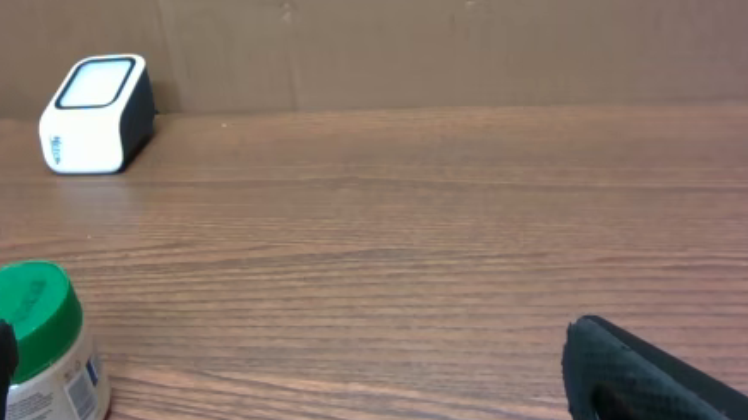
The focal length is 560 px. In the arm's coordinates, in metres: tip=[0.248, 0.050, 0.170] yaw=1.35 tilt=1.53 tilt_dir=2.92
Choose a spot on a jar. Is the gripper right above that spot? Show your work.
Jar: at (57, 398)
Spot straight below the gripper: below the picture
Offset right in the picture ≈ -0.133 m
Offset up in the picture ≈ 0.109 m
Picture right, in the arm's axes = (cos(yaw), sin(yaw)) = (cos(1.35), sin(1.35)) = (0.219, 0.976)
Picture up, in the arm's axes = (-sin(yaw), cos(yaw)) = (-0.976, 0.219)
Move = offset right × picture right + offset up × picture up = -0.133 × (0.219, 0.976) + 0.109 × (-0.976, 0.219) = (-0.136, -0.106) m
Target = tip + move = (0.248, 0.050) + (-0.136, -0.106) = (0.112, -0.056) m
Distance to move = √((-0.136)² + (-0.106)²) = 0.172 m
Lined up (within 0.02 m)? 0.172 ≥ 0.02, so no
